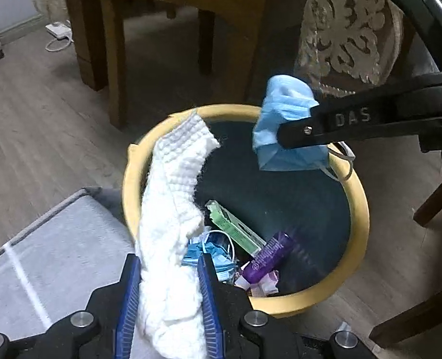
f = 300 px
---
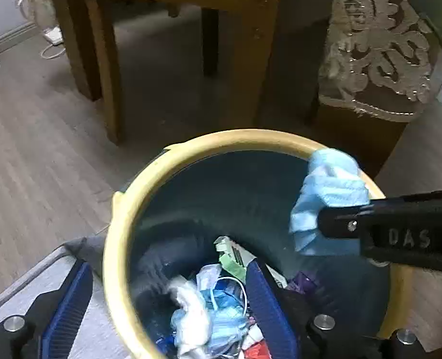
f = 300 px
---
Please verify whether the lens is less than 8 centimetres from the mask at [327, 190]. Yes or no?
No
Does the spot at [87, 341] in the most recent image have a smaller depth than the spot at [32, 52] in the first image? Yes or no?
Yes
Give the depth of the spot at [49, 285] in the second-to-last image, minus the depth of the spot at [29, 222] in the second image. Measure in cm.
-26.7
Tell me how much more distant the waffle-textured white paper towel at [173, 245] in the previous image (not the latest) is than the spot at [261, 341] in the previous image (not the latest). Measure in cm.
6.1
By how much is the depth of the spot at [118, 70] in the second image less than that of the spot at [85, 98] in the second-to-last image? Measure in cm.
25.5
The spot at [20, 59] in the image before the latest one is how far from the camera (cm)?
93.9
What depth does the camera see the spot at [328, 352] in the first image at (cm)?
6.6
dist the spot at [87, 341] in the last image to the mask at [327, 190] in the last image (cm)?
20.1
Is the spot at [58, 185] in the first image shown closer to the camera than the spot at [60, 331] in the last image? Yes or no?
No
